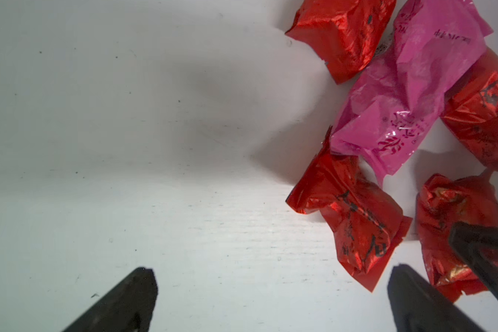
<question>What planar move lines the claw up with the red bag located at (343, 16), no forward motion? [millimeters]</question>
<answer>38 mm to the right and 82 mm up.</answer>
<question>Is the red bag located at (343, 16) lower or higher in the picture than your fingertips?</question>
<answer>Higher.</answer>
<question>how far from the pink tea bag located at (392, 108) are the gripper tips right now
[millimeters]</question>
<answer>Approximately 104 mm.</answer>
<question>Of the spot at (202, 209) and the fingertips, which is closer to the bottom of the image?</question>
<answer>The fingertips.</answer>
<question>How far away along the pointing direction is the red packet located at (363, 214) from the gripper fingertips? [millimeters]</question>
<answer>Approximately 39 mm.</answer>
